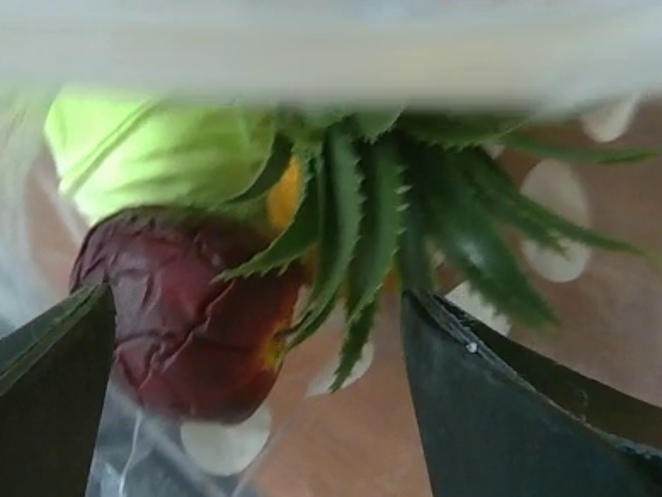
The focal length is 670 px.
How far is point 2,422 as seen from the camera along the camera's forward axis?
84 millimetres

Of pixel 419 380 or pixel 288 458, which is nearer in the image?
pixel 419 380

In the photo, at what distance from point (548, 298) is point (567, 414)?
13.0 cm

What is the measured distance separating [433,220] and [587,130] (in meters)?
0.05

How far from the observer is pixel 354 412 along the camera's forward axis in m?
0.27

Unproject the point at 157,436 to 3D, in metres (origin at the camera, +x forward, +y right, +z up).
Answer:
(0.379, -0.100, -0.108)

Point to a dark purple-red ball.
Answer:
[181,329]

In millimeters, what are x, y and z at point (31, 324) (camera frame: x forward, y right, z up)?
(114, -53, -13)

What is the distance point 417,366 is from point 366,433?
0.454 feet

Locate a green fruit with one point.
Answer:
[154, 148]

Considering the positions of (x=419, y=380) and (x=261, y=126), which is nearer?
(x=419, y=380)

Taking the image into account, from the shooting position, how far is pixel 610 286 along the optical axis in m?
0.20

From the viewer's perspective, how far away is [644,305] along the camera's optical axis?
189 millimetres

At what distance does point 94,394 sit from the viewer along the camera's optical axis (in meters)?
0.13

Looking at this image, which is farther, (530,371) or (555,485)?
(530,371)

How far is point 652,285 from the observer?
18.7cm

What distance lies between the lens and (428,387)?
0.13 m

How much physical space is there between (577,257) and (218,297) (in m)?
0.10

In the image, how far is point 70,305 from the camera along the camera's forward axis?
125 millimetres
